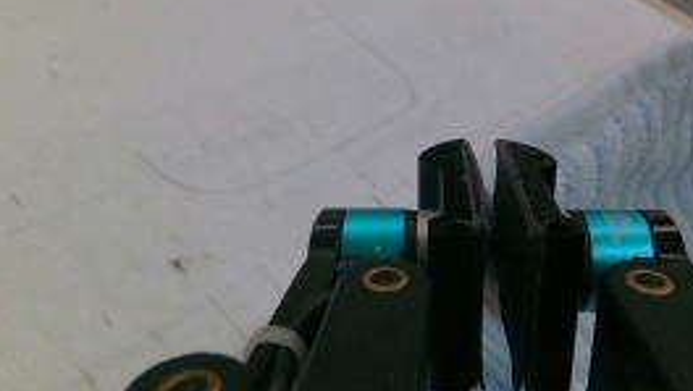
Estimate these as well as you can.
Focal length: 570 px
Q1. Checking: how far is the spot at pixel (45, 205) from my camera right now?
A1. 20.7 cm

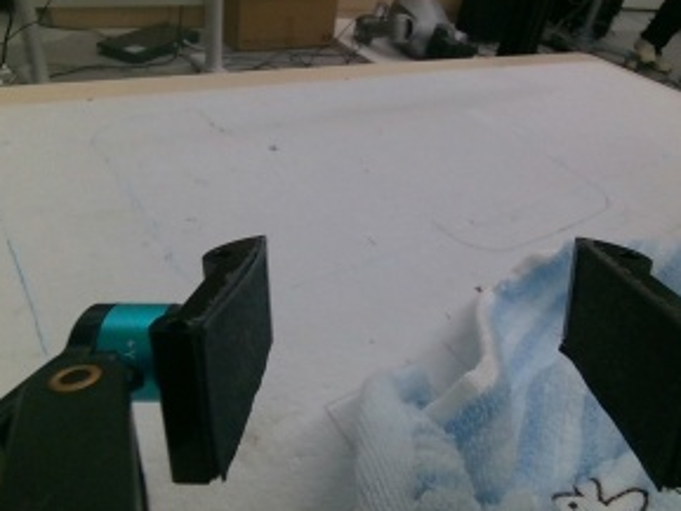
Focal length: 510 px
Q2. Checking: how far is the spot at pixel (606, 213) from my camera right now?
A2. 31.6 cm

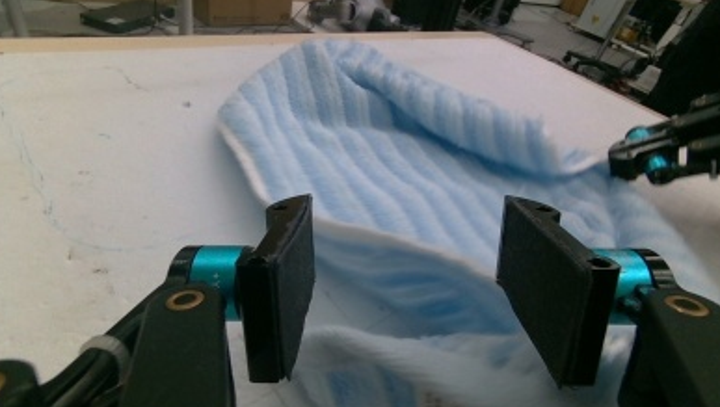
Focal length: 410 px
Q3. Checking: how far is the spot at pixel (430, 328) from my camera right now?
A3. 16.8 cm

